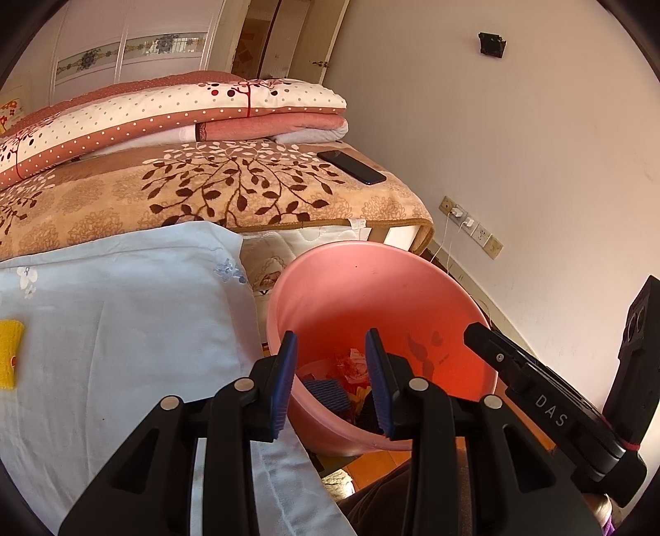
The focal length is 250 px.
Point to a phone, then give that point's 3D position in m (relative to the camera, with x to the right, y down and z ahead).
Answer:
[351, 167], at (0.042, -0.218, 0.499)

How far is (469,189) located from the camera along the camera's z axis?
110.6 centimetres

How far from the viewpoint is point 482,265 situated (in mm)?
1113

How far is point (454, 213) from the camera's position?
1150 mm

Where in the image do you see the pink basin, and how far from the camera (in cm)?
(371, 280), 31.5 cm

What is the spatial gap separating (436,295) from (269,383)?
0.258 m

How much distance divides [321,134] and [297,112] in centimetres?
10.1

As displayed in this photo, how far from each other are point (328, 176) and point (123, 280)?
387 mm

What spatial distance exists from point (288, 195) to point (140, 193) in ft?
0.782

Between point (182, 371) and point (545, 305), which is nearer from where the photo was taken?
point (182, 371)

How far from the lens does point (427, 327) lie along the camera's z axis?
30.8cm

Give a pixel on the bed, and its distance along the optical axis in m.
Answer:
(231, 198), 0.341 m

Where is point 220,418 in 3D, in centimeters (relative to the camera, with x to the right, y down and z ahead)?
(-3.2, 4.2, 6.0)

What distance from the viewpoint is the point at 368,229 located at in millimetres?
525

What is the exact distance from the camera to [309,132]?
22.28 inches

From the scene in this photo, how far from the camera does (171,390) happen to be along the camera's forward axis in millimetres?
146

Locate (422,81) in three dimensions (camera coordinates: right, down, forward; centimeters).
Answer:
(55.6, -116.1, 115.5)

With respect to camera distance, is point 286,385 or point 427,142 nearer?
point 286,385

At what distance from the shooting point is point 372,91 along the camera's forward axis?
1.527m
